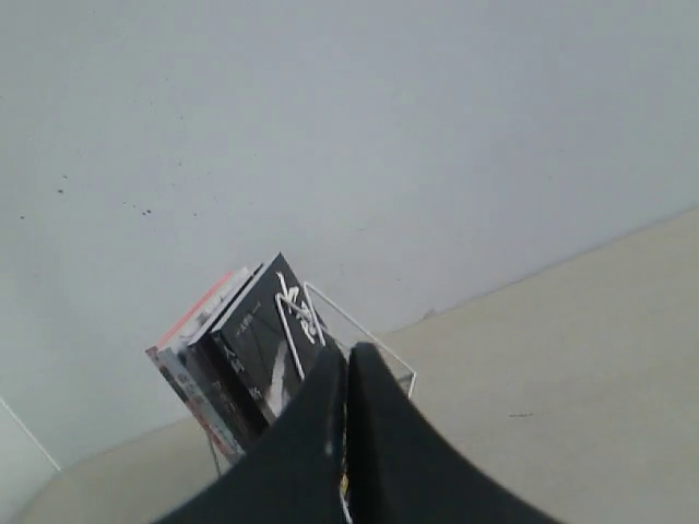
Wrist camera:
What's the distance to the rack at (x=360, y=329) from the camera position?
0.754 m
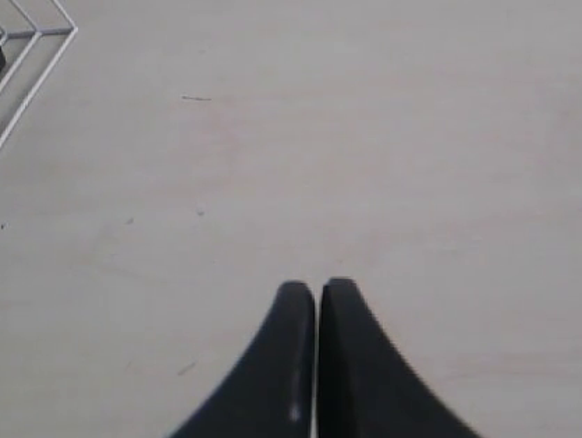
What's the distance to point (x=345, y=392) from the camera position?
0.085 m
